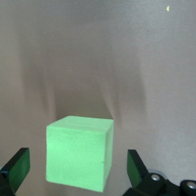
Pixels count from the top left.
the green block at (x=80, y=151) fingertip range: 1.1 cm.
